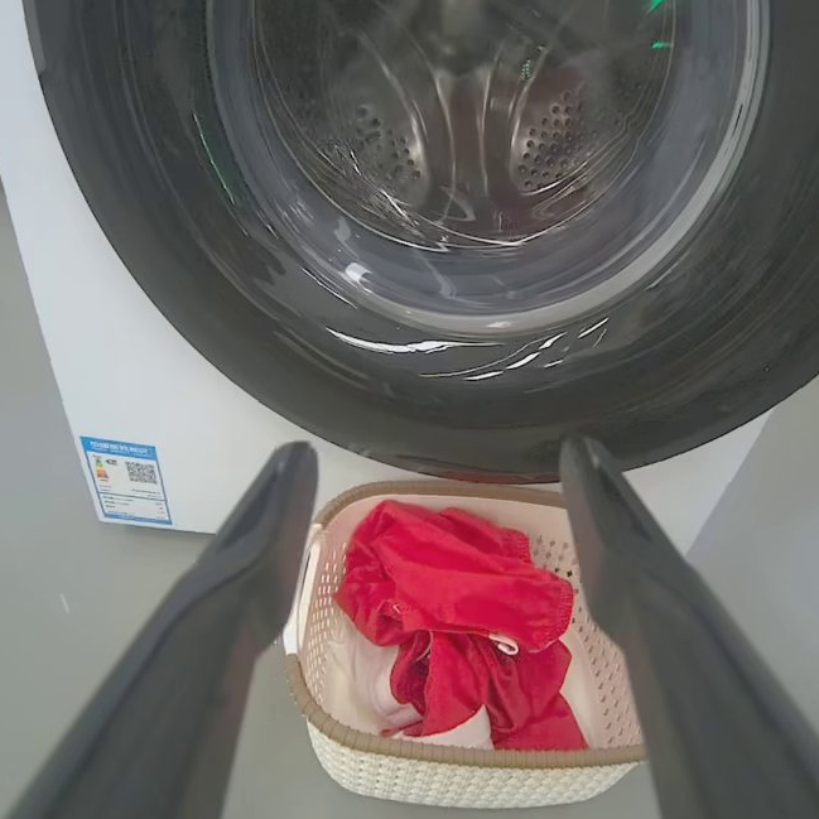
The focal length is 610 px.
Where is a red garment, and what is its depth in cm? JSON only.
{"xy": [446, 587], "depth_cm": 43.7}
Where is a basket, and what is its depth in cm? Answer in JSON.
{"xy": [395, 770], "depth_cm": 37.8}
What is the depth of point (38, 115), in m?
0.379
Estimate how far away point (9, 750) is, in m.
0.445
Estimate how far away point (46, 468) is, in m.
0.664
